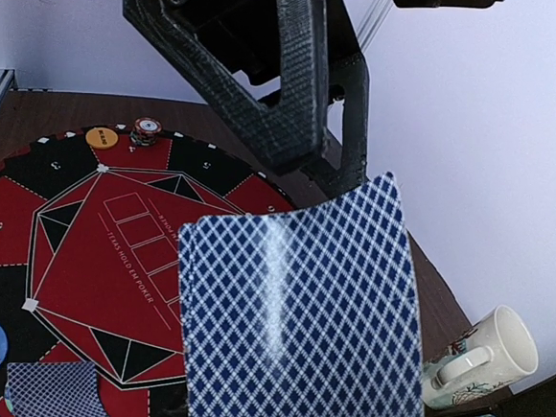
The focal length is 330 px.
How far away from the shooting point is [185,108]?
56.9 cm

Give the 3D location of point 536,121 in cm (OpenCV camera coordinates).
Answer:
(42.6, -14.6, 40.7)

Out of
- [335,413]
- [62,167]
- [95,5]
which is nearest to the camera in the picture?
[335,413]

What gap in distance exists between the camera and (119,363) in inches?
9.18

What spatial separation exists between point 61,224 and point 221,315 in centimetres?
31.0

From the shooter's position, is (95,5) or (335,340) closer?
(335,340)

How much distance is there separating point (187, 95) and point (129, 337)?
19.51 inches

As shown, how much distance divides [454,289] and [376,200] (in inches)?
22.19

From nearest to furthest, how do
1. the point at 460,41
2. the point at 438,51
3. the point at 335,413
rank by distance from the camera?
1. the point at 335,413
2. the point at 460,41
3. the point at 438,51

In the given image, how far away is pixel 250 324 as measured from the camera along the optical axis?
7.4 centimetres

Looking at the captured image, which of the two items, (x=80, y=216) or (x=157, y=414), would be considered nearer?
(x=157, y=414)

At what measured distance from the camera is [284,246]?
0.276ft

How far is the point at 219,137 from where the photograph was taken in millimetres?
547

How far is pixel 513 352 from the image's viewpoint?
11.57 inches

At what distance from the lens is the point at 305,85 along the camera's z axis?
2.91 inches

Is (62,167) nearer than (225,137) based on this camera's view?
Yes

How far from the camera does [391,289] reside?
69 millimetres

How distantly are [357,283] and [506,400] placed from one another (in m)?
0.450

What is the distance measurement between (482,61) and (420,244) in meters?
0.377

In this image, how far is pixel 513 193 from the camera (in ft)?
1.472

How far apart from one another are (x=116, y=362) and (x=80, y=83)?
52.7cm

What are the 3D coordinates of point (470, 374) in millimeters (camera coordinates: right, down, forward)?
(210, 180, 280)

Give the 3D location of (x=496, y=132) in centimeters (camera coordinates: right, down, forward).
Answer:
(38.0, -13.3, 47.0)
